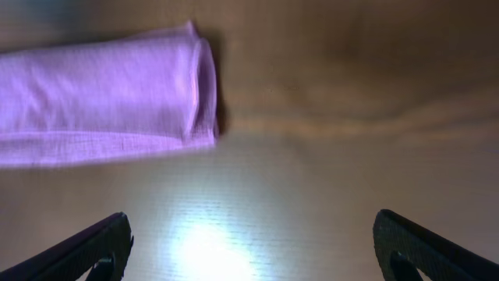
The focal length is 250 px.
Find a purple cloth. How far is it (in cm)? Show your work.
Pixel: (106, 101)
Edges: (95, 43), (114, 159)
Apparent size = √((114 - 95)² + (159 - 43)²) = 118 px
Actual size ≈ 10.0 cm
Depth = focal length × actual size / apparent size = 250 × 10.0 / 118 = 21.2 cm
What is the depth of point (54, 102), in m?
0.22
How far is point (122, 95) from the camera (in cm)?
21.5
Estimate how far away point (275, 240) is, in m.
0.22
